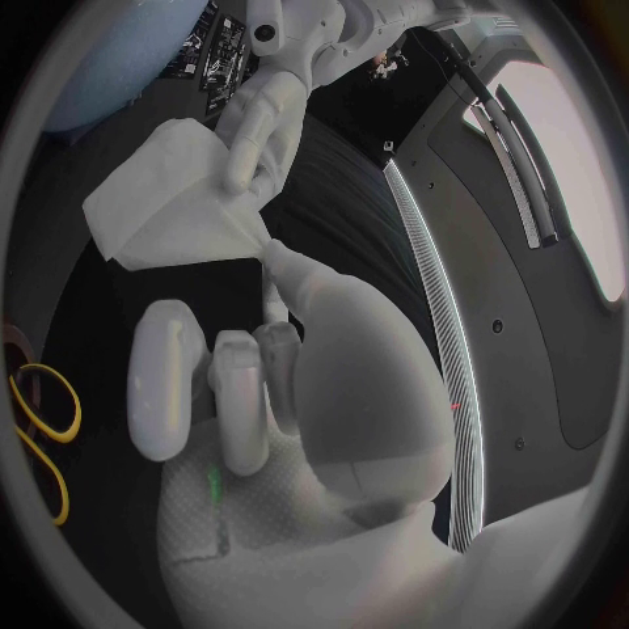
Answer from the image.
Range to pixel (324,168)? No need to be exact. Answer in a sentence. Answer: Seen from the camera, pixel (324,168) lies at a depth of 1.3 meters.
Depth of pixel (452,395) from the viewer? No need to be exact. Answer in a sentence. Answer: From where the picture was taken, pixel (452,395) is about 1.0 meters away.
Camera distance of pixel (388,264)? No need to be exact. Answer in a sentence. Answer: The distance from the camera to pixel (388,264) is 1.2 meters.
How far is pixel (329,119) from me, looking through this camera? No need to be exact. Answer in a sentence. Answer: From the lens, pixel (329,119) is about 1.9 meters away.
Pixel (422,248) — depth? No need to be exact. Answer in a sentence. Answer: In this image, the depth of pixel (422,248) is roughly 1.5 meters.
Hey, which is nearer the camera, pixel (459,328) or pixel (410,165)? Answer in a sentence. Answer: Looking at pixel (459,328) and pixel (410,165), what sits nearer the lens is pixel (459,328).
